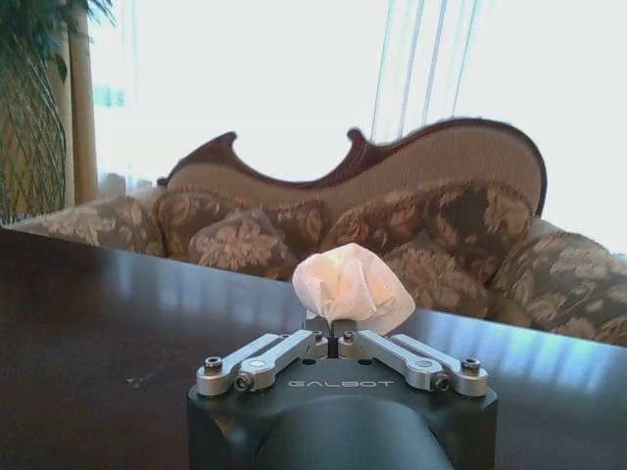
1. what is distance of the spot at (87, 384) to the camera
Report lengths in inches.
11.3 in
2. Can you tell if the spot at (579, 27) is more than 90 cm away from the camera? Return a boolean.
true
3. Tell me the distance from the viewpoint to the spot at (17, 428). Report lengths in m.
0.245 m
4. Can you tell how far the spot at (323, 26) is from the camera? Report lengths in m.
2.062 m
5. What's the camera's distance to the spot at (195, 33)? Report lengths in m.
2.184 m
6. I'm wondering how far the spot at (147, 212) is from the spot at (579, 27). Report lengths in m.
2.223 m
